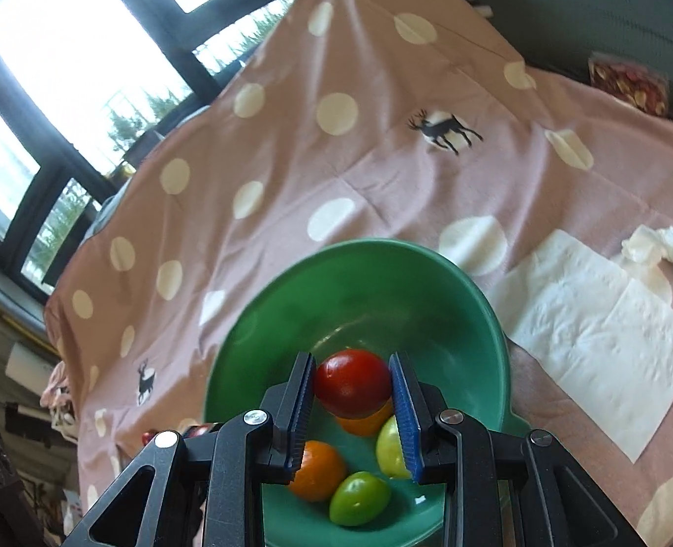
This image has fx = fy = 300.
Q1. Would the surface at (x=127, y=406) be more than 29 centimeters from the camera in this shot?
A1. Yes.

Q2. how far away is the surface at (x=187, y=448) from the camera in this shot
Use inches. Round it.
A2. 3 inches.

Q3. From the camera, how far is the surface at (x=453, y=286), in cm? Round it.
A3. 16 centimeters.

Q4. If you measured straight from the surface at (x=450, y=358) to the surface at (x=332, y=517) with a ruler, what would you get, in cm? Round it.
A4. 14 centimeters.

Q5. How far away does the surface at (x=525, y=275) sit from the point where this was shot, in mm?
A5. 205 millimeters.

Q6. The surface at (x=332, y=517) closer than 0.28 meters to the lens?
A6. Yes.

